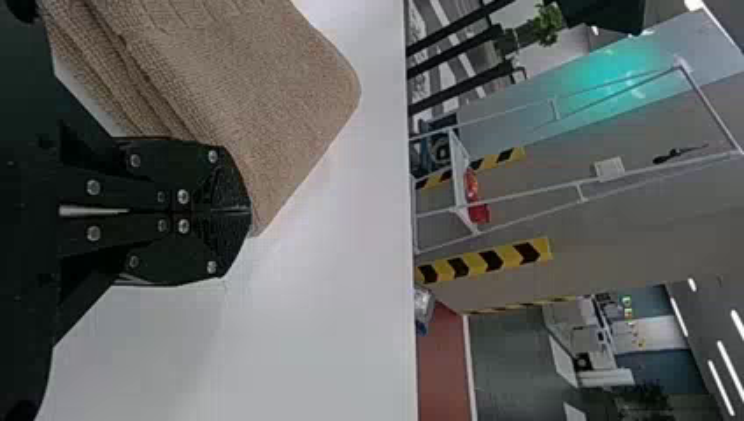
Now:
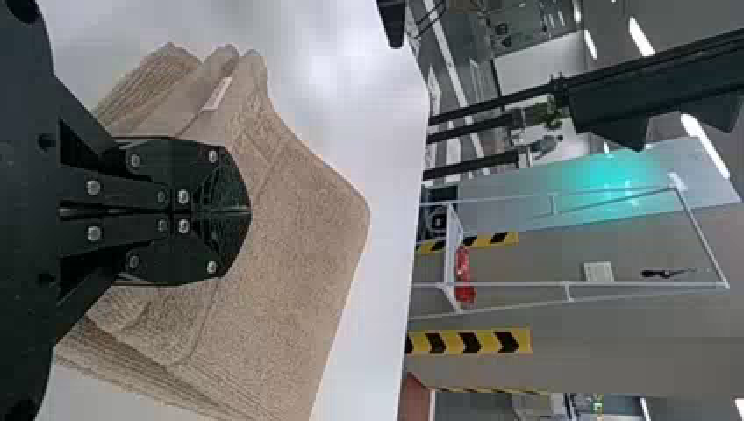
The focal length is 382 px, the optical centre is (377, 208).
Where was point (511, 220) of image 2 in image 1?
[515, 135]
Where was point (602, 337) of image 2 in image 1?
[620, 230]
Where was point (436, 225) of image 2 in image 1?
[440, 156]
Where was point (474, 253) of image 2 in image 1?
[482, 175]
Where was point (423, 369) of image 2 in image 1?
[450, 296]
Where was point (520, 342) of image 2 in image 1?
[540, 251]
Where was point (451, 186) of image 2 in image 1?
[451, 115]
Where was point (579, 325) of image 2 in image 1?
[596, 223]
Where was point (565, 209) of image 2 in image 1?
[568, 113]
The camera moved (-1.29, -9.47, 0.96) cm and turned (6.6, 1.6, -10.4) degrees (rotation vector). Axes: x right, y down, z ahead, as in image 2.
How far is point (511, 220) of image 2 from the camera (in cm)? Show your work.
Match in image 1: (515, 135)
Lens distortion: small
Without the rotation = (515, 135) rotated by (-6.6, -1.6, 10.4) degrees = (508, 205)
Parallax in y = 205 - 220 = -15 px
Pixels from centre = 205 - 208 = -3 px
Depth = (focal length * move down - pixels from centre * move ahead) / parallax = (382 * (-9.47) - (-3) * 0.96) / (-15) = (-3617.54 - (-2.88)) / (-15) = -3614.66 / (-15) = 241.0 cm
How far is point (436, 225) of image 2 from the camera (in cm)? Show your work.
Match in image 1: (440, 156)
Lens distortion: small
Without the rotation = (440, 156) rotated by (-6.6, -1.6, 10.4) degrees = (433, 211)
Parallax in y = 211 - 225 = -14 px
Pixels from centre = 211 - 208 = 3 px
Depth = (focal length * move down - pixels from centre * move ahead) / parallax = (382 * (-9.47) - 3 * 0.96) / (-14) = (-3617.54 - 2.88) / (-14) = -3620.42 / (-14) = 258.6 cm
